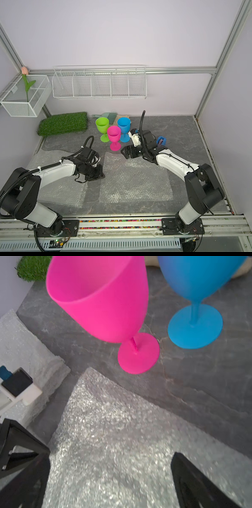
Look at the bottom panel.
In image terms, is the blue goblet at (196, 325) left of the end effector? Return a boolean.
False
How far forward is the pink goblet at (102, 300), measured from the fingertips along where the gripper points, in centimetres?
Depth-wise, along the approach, the pink goblet at (102, 300) lies in front of the fingers by 5.8 cm.
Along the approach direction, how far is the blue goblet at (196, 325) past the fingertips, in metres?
The gripper's remaining advance to be level with the blue goblet at (196, 325) is 0.175 m.
